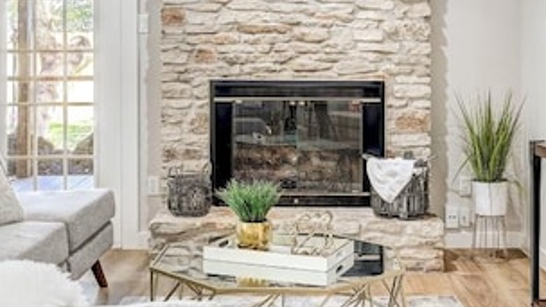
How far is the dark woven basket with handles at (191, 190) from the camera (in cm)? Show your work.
Edge pixels: (181, 166), (181, 217)
Actual size ~ 29.9 cm
Size in pixels = 217 - 166 = 51 px
Focal length ~ 710 px
Depth = focal length * actual size / size in pixels = 710 * 29.9 / 51 = 416.3 cm
